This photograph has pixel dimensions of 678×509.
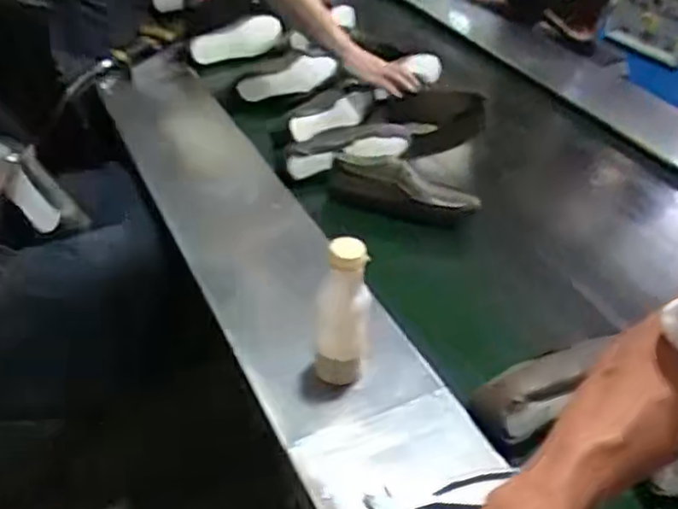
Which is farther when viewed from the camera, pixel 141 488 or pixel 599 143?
pixel 599 143

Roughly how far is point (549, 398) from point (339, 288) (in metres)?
0.292

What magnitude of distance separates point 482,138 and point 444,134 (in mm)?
131

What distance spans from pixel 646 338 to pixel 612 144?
1.545m

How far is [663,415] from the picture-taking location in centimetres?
44.0

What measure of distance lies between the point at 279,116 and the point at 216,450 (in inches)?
28.35

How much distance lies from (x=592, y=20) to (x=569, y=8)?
0.086 m

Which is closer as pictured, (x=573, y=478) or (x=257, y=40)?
(x=573, y=478)

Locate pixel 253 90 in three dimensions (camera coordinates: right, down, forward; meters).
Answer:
(-0.194, -0.372, 1.530)

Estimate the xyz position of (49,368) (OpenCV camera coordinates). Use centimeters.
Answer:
(-46.2, 18.2, 107.8)

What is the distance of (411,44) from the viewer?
1.881 metres

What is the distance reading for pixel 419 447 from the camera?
796 millimetres

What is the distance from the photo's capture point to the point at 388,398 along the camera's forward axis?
854 mm

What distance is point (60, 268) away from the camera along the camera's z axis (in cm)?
106.9

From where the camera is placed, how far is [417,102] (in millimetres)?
1493

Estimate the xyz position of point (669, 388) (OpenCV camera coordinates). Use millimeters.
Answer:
(219, 89, 448)

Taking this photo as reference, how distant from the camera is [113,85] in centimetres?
147.2

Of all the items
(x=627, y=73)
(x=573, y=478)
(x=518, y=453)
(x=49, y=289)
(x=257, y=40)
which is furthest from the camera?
(x=627, y=73)

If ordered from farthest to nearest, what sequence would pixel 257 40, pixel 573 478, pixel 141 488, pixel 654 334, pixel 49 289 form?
pixel 257 40
pixel 141 488
pixel 49 289
pixel 654 334
pixel 573 478

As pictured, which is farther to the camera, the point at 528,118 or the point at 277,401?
the point at 528,118

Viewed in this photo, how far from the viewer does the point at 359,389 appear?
0.855 meters

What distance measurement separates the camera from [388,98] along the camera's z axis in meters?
1.528

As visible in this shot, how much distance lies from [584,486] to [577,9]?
2.160 m
